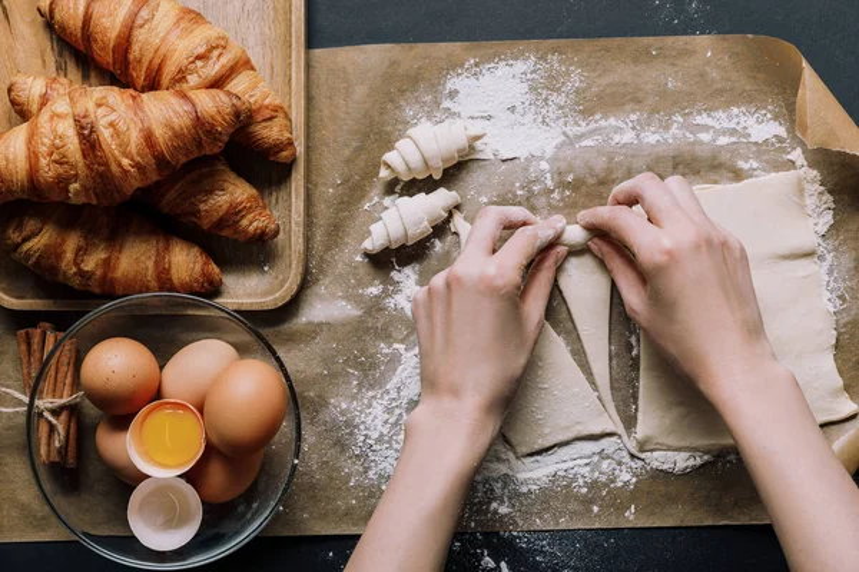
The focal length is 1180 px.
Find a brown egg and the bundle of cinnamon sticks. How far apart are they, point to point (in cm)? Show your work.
Brown egg: at (245, 408), depth: about 64.7 cm
Bundle of cinnamon sticks: at (52, 391), depth: about 70.3 cm
Difference across the image: about 12.4 cm
Depth difference = 70.3 - 64.7 = 5.6 cm
Distance = sqrt(difference across the image^2 + depth difference^2) = sqrt(12.4^2 + 5.6^2) = 13.6 cm
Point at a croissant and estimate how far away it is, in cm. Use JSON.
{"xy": [181, 188], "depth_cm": 70.0}
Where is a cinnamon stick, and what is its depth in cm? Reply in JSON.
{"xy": [46, 395], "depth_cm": 70.2}
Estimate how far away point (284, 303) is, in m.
0.731
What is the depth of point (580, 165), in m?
0.749
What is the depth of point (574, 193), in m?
0.749
